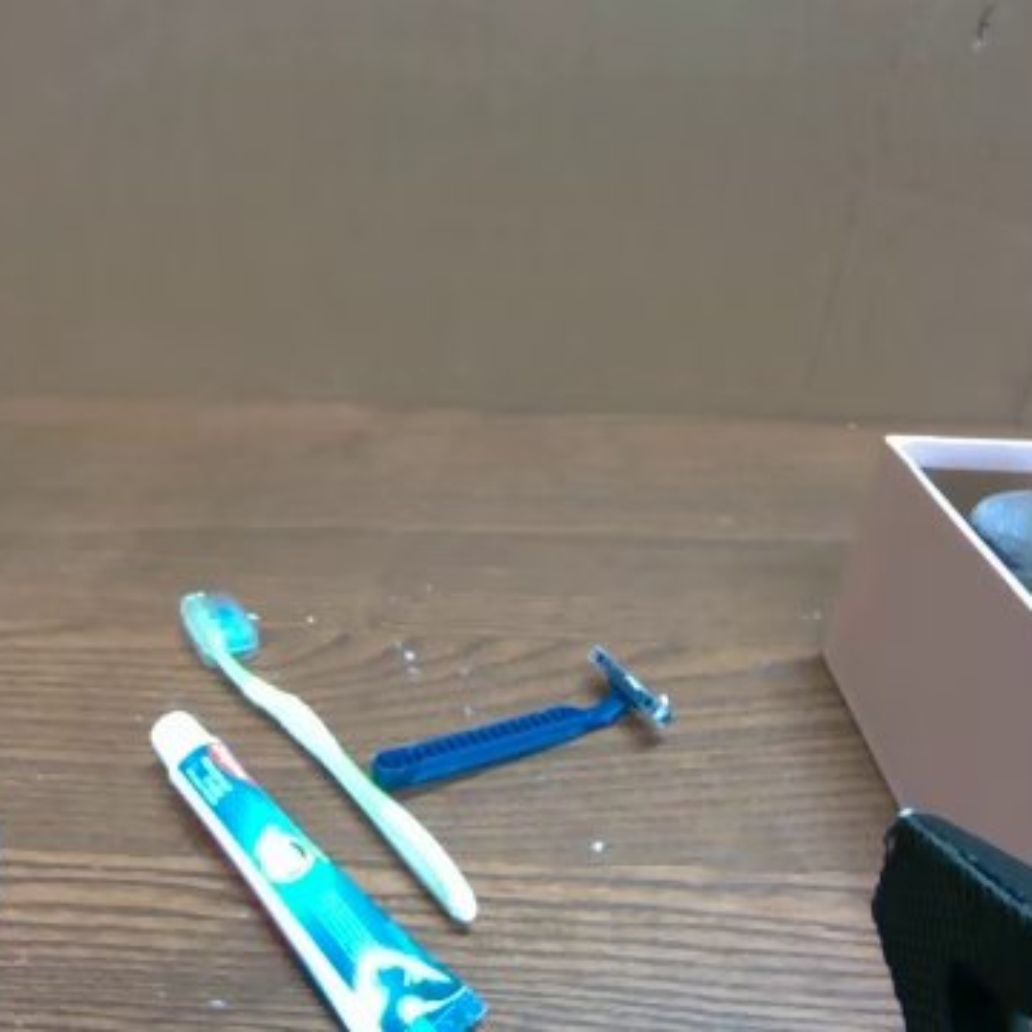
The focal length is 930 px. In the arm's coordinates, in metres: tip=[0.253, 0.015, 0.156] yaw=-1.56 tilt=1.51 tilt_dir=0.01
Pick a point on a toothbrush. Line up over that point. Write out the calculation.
Toothbrush: at (219, 629)
Where the gripper would land: below the image
Offset right in the image ≈ -0.080 m
Offset up in the image ≈ 0.245 m
Image right, in the arm's axes = (cos(yaw), sin(yaw)) = (cos(-1.56), sin(-1.56)) = (0.011, -1.000)
Image up, in the arm's axes = (-sin(yaw), cos(yaw)) = (1.000, 0.011)
Move = offset right × image right + offset up × image up = -0.080 × (0.011, -1.000) + 0.245 × (1.000, 0.011) = (0.244, 0.083) m
Goal = tip + move = (0.253, 0.015) + (0.244, 0.083) = (0.497, 0.098) m
Distance to move = √(0.244² + 0.083²) = 0.258 m
Lined up already (within 0.02 m)? 0.258 ≥ 0.02, so no
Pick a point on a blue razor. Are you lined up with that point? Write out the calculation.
Blue razor: at (431, 761)
Where the gripper would land: below the image
Offset right in the image ≈ 0.007 m
Offset up in the image ≈ 0.174 m
Image right, in the arm's axes = (cos(yaw), sin(yaw)) = (cos(-1.56), sin(-1.56)) = (0.011, -1.000)
Image up, in the arm's axes = (-sin(yaw), cos(yaw)) = (1.000, 0.011)
Move = offset right × image right + offset up × image up = 0.007 × (0.011, -1.000) + 0.174 × (1.000, 0.011) = (0.174, -0.005) m
Goal = tip + move = (0.253, 0.015) + (0.174, -0.005) = (0.427, 0.010) m
Distance to move = √(0.174² + (-0.005)²) = 0.174 m
Lined up (within 0.02 m)? 0.174 ≥ 0.02, so no
